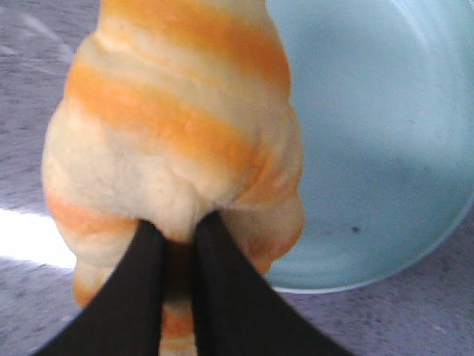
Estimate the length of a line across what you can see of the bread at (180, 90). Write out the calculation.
Real span ≈ 6.5 cm
Endpoints: (54, 113), (288, 72)
Span in pixels = √((288 - 54)² + (113 - 72)²) = 238 px
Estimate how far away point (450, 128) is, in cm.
25.3
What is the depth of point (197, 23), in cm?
12.0
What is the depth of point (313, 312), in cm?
25.9
